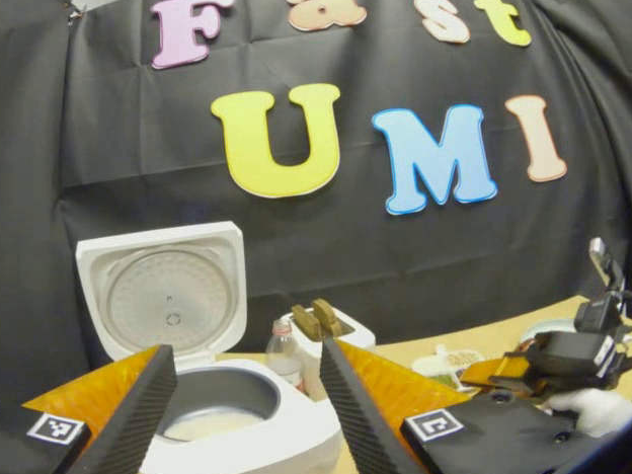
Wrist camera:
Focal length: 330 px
### Depth estimate for the spot at (163,182), please. Give it in cm.
Around 81.2cm

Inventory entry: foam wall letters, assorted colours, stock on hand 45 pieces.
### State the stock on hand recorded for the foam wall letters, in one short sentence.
The recorded stock on hand is 45 pieces.

### camera distance: the rice cooker at (244,441) less than the spot at (370,229)? Return a boolean.
True

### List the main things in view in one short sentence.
In view are an open white rice cooker, a clear bottle, a toaster with bread in it, colourful letters on a black cloth, a tabletop, and gripper parts with orange fingers.

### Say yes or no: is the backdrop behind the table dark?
Yes, it is dark.

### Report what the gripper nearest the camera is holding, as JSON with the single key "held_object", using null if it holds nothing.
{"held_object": null}

